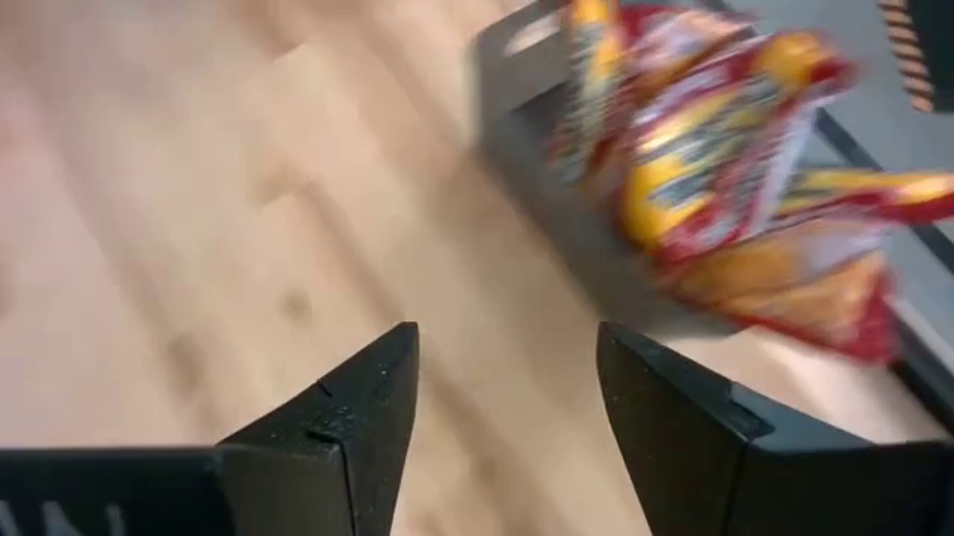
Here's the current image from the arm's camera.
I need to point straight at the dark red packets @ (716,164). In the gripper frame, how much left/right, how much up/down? right: 0.098 m, then up: 0.023 m
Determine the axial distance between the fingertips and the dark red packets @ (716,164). approximately 0.125 m
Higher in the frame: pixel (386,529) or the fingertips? the fingertips
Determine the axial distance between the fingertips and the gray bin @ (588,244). approximately 0.148 m
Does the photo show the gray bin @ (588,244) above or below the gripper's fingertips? above
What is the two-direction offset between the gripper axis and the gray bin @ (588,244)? right: 0.049 m, then down: 0.023 m
